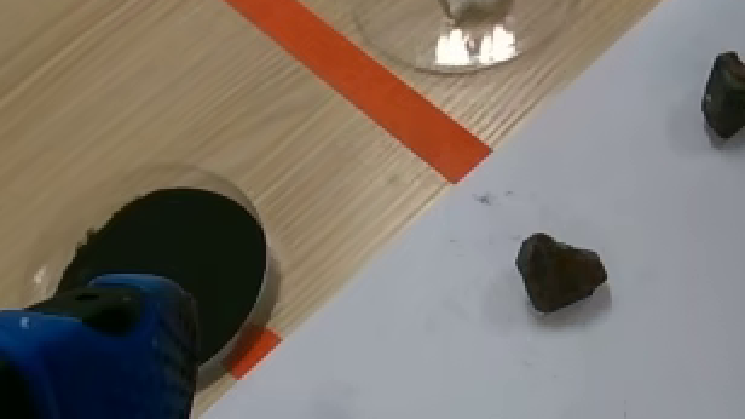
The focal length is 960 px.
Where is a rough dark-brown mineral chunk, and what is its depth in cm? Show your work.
Position in the image: (562, 277)
Edges: (522, 281), (594, 252)
Size in pixels = √((594 - 522)² + (281 - 252)²) = 78 px
Real size ≈ 2.5 cm
Distance = focal length × real size / size in pixels = 960 × 2.5 / 78 = 30.8 cm
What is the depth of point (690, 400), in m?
0.295
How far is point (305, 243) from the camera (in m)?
0.335
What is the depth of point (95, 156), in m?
0.361
